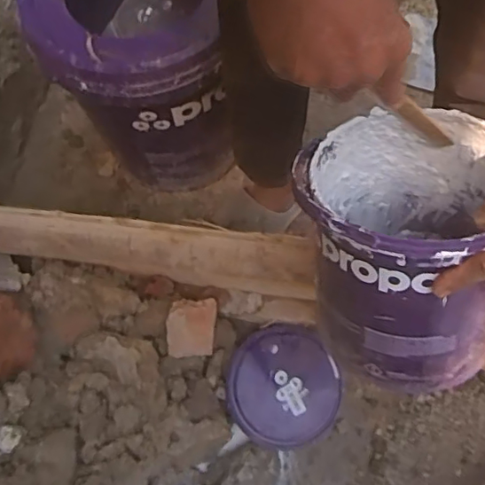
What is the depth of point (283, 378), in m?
0.82
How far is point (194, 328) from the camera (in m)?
0.75
